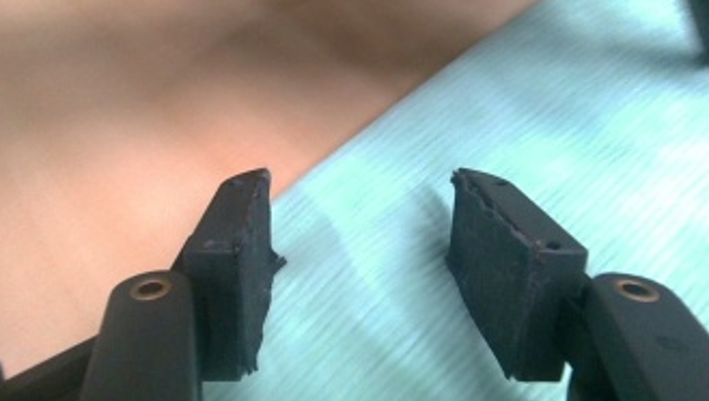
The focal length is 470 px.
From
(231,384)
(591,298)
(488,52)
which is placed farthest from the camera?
(488,52)

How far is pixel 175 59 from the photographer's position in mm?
139

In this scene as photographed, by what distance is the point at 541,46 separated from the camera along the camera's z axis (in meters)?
0.150

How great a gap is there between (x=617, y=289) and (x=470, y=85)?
8.6 centimetres

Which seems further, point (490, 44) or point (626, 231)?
point (490, 44)

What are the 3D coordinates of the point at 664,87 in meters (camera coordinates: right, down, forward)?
(0.092, -0.034, 0.144)

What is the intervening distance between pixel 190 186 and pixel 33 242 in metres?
0.040

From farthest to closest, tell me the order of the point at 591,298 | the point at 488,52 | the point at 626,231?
the point at 488,52 → the point at 626,231 → the point at 591,298

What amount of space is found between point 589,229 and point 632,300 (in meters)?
0.059

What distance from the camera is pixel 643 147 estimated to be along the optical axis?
0.133m

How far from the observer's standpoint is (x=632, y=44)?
0.152 m

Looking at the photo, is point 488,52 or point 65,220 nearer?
point 65,220

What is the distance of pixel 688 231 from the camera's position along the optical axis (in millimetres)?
122

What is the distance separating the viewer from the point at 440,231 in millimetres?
118

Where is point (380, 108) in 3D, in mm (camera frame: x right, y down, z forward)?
(7, -26, 134)

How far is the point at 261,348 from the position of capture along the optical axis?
4.02 inches

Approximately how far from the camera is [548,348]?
0.074 m

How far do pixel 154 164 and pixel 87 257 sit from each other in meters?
0.029

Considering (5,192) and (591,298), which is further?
(5,192)

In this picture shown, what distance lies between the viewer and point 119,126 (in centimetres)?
12.6

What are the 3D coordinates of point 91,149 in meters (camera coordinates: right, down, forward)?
(-0.072, -0.014, 0.122)

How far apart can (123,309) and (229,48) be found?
10.2 centimetres

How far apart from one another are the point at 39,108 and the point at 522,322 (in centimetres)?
13.6
